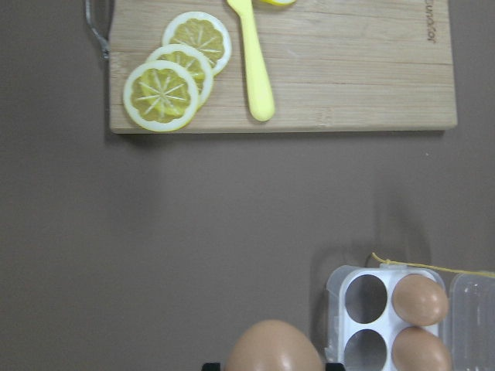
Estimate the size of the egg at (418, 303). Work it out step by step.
Physical size ≈ 4.1 cm
Edges: (410, 322), (431, 279)
Size in pixels = √((431 − 410)² + (322 − 279)²) = 48 px
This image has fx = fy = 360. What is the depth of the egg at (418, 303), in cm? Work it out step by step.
Depth = focal length × physical size ÷ size in pixels = 360 × 4.1 ÷ 48 = 30.7 cm
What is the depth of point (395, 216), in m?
0.359
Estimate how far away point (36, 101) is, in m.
0.294
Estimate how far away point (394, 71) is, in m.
0.352
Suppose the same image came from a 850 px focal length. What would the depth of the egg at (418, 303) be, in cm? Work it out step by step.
Depth = focal length × physical size ÷ size in pixels = 850 × 4.1 ÷ 48 = 72.6 cm
